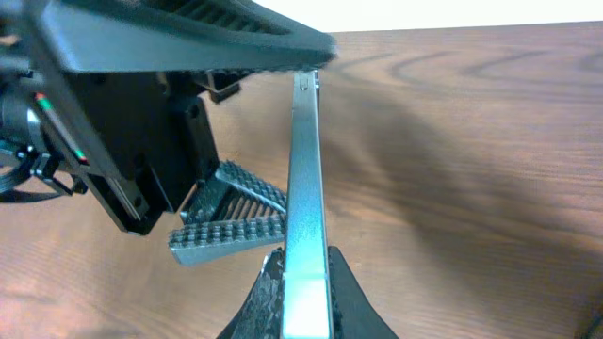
- depth to the surface at (236, 109) (cm): 51.6
- true distance the surface at (440, 185) to the surface at (339, 25) (cm): 33.3
- nearer of the surface at (440, 185) and the surface at (471, 285): surface at (471, 285)
- the surface at (339, 25) depth from viewpoint (cm): 53.1
- distance the surface at (53, 219) to the surface at (383, 272) (cm): 51.5
- the surface at (383, 272) depth estimate (cm): 32.5
